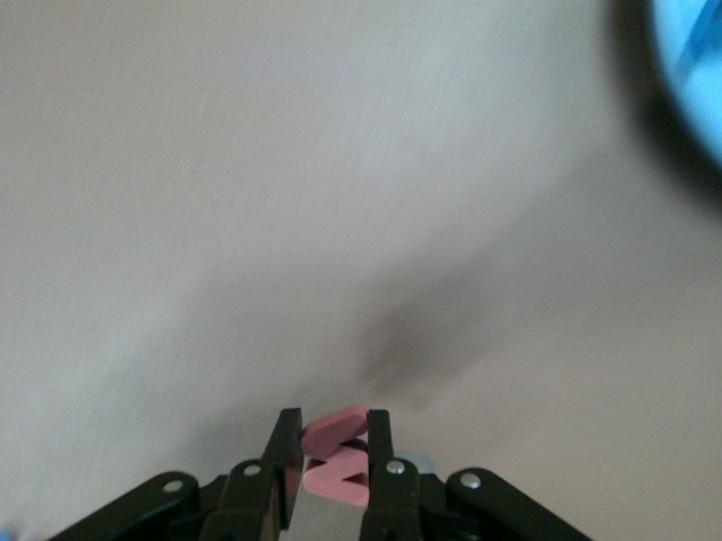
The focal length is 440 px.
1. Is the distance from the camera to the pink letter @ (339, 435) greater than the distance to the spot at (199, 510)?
yes
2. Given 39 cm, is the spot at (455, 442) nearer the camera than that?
yes
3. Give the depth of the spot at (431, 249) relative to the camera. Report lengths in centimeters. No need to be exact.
From where the picture was taken, the spot at (431, 249) is about 19 cm away.
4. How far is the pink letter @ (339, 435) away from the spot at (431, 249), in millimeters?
The real-world distance between the pink letter @ (339, 435) and the spot at (431, 249) is approximately 89 mm.
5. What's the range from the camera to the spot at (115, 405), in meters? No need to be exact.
The estimated depth of the spot at (115, 405) from the camera is 0.20 m.
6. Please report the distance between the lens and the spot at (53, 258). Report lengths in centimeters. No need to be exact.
From the viewpoint of this photo, the spot at (53, 258) is 20 cm away.
